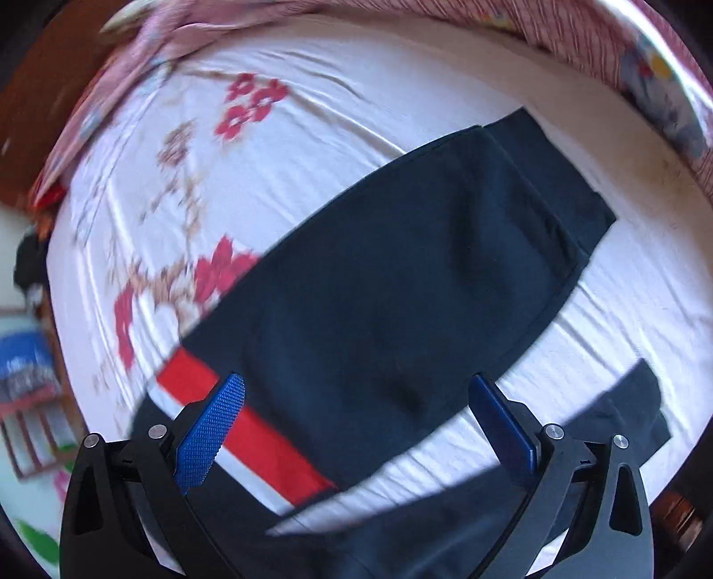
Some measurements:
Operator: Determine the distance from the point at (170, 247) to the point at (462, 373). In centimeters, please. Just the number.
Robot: 31.6
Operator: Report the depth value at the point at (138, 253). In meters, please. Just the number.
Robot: 0.279
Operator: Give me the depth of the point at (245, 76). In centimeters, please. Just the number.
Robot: 24.0
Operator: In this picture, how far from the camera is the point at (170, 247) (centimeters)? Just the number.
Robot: 25.8
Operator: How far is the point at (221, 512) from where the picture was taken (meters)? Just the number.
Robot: 0.225
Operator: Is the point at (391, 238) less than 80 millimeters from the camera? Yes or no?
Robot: No
